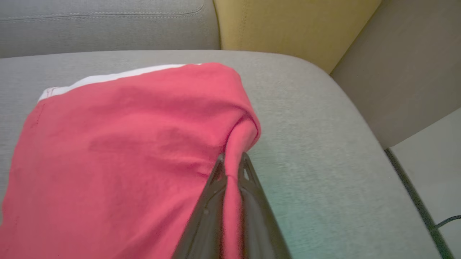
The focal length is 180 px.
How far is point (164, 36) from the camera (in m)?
0.37
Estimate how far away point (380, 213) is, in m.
0.16
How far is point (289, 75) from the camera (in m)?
0.25
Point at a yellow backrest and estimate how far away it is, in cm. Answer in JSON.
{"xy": [288, 25], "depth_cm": 33.6}
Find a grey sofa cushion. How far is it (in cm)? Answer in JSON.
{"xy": [316, 143], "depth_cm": 18.7}
